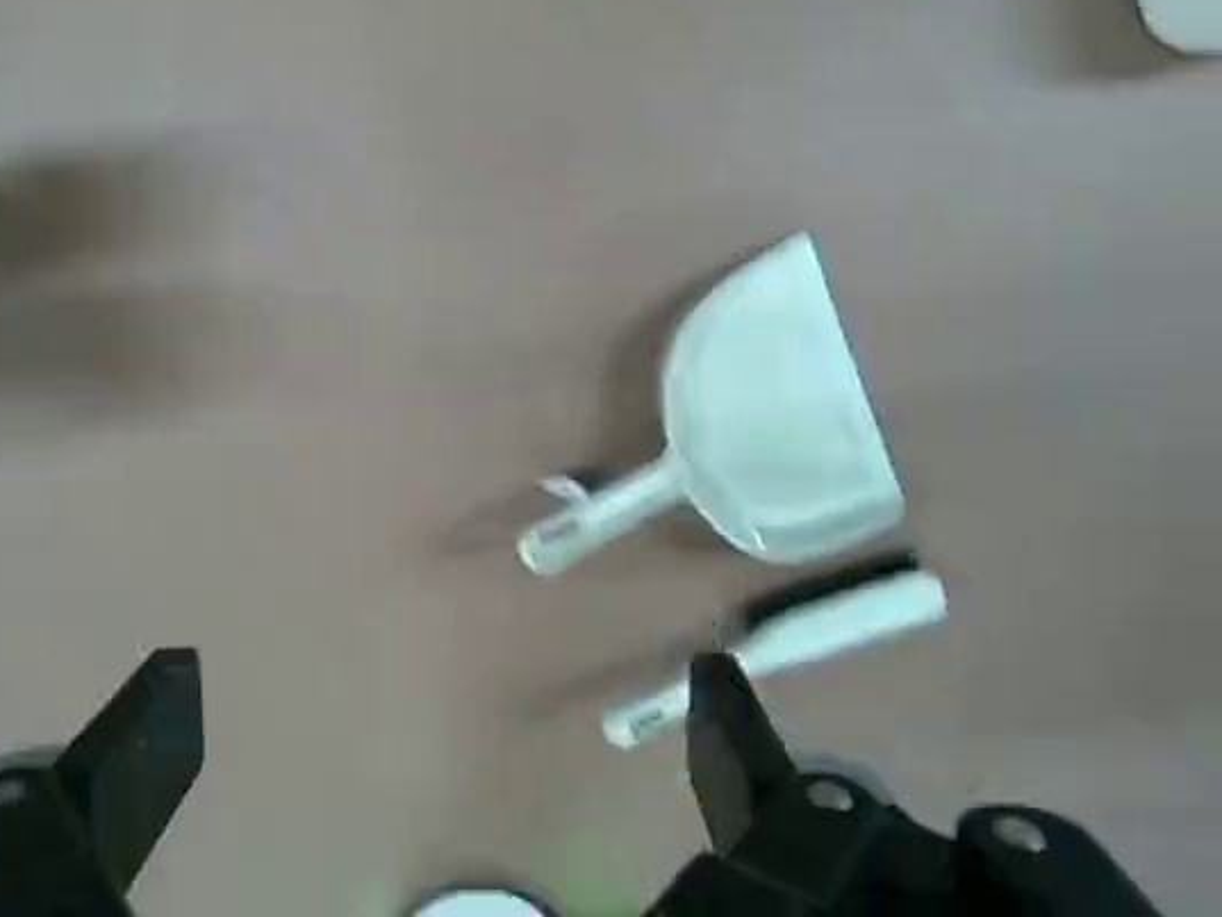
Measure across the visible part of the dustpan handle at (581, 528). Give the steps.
True span: about 13.1 cm
Edges: (526, 561), (677, 473)
Apparent span = sqrt((677 - 526)^2 + (561 - 473)^2) = 175 px
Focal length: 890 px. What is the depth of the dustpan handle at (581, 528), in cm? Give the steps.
Distance = focal length * true span / apparent span = 890 * 13.1 / 175 = 66.6 cm
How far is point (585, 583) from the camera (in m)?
0.699
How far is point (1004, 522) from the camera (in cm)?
71.1
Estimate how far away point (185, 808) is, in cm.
71.1
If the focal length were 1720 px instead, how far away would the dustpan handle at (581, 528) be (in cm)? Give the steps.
Distance = focal length * true span / apparent span = 1720 * 13.1 / 175 = 128.8 cm
